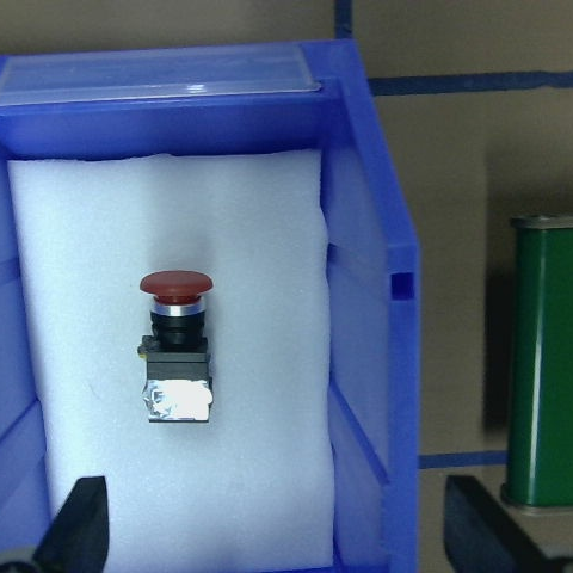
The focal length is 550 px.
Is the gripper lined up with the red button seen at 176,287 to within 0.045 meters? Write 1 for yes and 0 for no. 0
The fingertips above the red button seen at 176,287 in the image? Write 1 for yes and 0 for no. 0.
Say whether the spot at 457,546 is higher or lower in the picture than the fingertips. Lower.
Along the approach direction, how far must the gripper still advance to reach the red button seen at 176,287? 4.7 inches.
